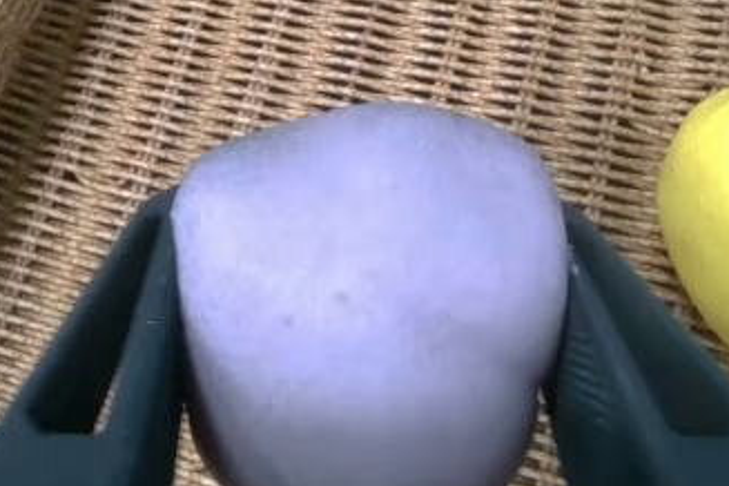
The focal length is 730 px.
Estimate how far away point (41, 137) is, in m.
0.249
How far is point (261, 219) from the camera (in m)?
0.094
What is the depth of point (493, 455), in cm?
8.9
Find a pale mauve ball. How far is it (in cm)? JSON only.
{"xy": [368, 226], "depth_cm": 9.0}
